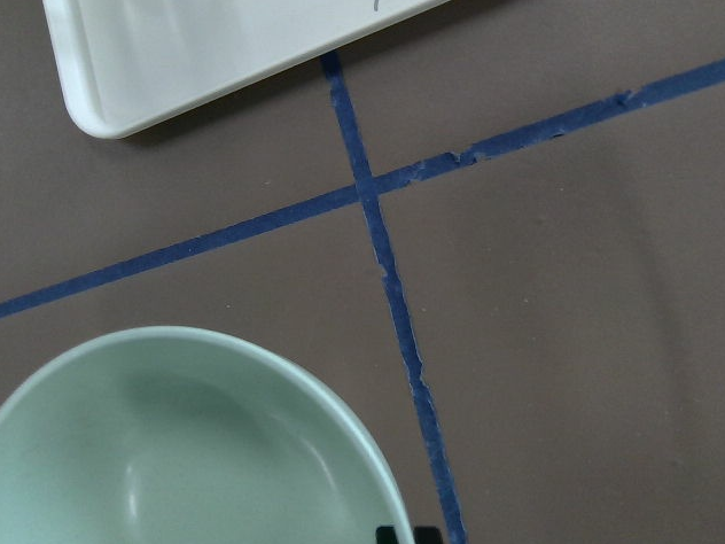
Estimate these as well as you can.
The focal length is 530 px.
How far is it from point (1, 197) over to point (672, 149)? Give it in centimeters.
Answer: 41.0 cm.
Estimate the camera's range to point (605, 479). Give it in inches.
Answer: 10.0 in.
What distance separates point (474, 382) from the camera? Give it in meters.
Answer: 0.272 m.
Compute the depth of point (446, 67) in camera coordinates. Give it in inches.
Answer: 10.8 in.
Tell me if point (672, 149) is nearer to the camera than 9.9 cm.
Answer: No.
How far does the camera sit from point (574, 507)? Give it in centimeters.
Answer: 25.9 cm.
